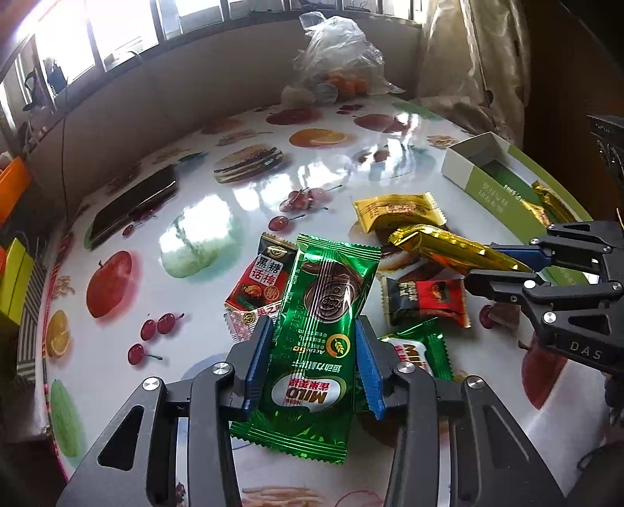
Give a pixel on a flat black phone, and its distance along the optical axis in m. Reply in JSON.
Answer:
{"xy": [135, 207], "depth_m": 0.253}

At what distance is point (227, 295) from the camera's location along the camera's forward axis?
17.7 centimetres

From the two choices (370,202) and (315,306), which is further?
(370,202)

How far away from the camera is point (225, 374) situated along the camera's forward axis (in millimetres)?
73

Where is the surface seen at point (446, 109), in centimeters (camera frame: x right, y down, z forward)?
(37.3, -42.0, 48.1)

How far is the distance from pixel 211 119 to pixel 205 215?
1.062ft

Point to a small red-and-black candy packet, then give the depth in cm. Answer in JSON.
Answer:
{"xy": [427, 302], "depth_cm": 14.1}

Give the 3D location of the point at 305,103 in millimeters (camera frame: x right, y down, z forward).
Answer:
(-10, -304, 388)

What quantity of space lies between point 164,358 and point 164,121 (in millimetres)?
457

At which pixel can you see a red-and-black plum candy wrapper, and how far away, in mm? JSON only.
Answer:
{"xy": [259, 281], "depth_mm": 168}

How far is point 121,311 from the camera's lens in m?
0.17

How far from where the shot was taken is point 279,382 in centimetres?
9.8

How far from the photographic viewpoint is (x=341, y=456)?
8.1 centimetres

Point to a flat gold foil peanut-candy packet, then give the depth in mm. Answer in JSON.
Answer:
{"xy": [398, 211], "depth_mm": 186}

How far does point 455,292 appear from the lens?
0.15 m

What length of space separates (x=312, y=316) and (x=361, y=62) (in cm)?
45.3

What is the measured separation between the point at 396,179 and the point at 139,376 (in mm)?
310

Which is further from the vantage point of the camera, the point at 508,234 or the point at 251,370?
the point at 508,234

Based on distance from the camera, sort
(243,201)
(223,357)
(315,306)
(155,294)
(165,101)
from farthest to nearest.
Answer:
(165,101), (243,201), (155,294), (223,357), (315,306)

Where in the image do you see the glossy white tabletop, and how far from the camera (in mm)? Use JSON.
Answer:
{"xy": [218, 218], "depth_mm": 226}

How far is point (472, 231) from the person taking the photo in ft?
0.63

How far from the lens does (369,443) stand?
0.11 metres

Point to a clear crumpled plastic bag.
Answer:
(339, 59)
